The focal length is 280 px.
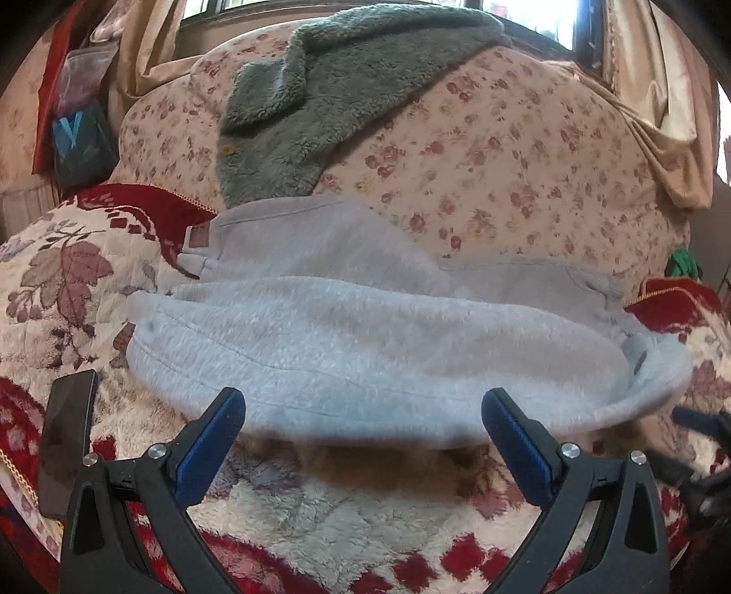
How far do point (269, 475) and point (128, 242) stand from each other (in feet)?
1.253

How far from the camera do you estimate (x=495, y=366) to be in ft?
0.725

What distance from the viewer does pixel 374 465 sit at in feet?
0.546

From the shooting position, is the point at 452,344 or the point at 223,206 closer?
the point at 452,344

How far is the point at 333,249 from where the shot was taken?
0.342 m

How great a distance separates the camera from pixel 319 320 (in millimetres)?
263

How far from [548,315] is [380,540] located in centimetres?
23.9

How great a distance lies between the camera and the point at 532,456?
6.7 cm

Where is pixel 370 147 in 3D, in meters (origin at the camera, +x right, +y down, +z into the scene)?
(0.012, -0.269, 0.419)

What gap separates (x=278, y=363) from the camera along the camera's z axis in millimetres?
220

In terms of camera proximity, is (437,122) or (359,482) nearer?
(359,482)

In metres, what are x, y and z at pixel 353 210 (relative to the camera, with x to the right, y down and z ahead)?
(-0.013, -0.128, 0.358)

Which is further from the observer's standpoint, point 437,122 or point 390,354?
point 437,122

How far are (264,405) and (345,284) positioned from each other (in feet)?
0.484

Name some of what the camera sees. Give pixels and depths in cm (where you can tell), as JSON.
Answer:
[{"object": "floral cushion", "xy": [502, 151], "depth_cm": 40.0}, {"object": "grey-green fleece garment", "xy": [319, 105], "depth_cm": 36.5}, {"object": "blanket", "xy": [319, 516], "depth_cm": 13.3}, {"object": "dark phone", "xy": [66, 438]}]

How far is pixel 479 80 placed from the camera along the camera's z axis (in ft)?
1.196

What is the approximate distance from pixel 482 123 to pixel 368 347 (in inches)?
17.39

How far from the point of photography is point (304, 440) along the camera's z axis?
16.5 cm
